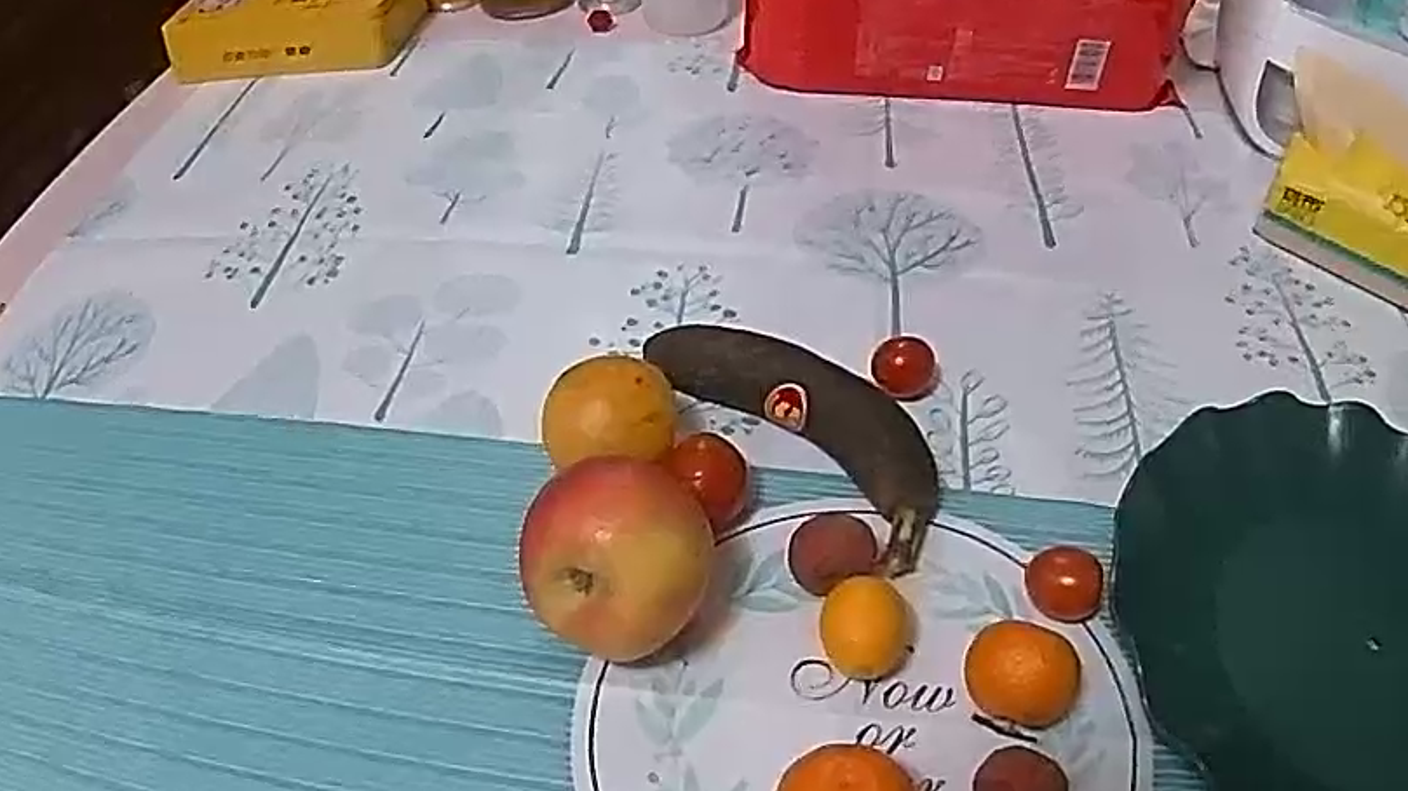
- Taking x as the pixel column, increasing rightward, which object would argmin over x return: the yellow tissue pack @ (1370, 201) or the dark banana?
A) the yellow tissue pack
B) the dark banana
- B) the dark banana
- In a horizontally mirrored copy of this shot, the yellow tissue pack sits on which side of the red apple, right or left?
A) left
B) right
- A) left
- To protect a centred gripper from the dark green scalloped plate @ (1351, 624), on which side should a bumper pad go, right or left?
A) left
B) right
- B) right
